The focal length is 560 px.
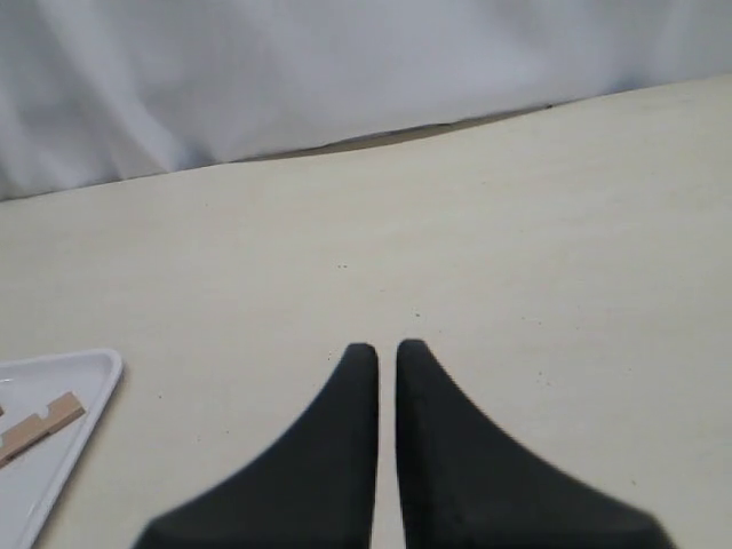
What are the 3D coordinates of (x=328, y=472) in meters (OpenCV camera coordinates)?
(-0.004, 0.027, 0.068)

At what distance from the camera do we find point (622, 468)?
288mm

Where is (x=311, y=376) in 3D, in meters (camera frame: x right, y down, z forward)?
(-0.036, 0.086, 0.385)

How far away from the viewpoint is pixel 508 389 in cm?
34.2

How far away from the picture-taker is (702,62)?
0.65m

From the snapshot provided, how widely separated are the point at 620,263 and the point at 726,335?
0.09 metres

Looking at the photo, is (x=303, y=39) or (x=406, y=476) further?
(x=303, y=39)

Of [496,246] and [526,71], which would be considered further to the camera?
[526,71]

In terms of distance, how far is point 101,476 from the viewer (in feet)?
1.15

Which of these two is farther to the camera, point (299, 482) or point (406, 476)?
point (406, 476)

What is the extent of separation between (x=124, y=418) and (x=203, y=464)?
0.270ft

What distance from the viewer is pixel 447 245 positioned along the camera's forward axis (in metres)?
0.48

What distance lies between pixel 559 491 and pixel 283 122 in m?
0.65

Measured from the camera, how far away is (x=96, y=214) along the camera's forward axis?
0.68 meters

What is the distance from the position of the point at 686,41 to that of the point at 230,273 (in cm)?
55.9

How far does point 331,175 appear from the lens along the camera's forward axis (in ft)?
2.09

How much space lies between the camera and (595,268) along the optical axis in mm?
418

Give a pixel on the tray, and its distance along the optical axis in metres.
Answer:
(80, 382), 0.428 metres
